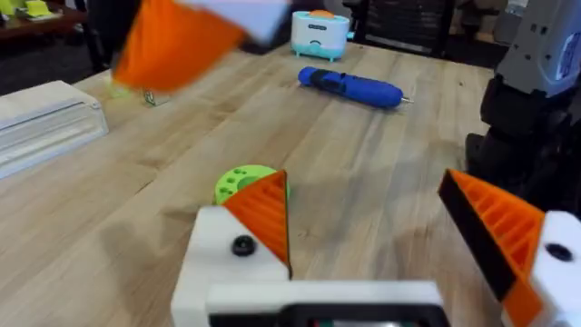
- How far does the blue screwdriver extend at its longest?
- 23 centimetres.
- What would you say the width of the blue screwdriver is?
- 4 centimetres.
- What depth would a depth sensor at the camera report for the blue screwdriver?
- 60 centimetres.
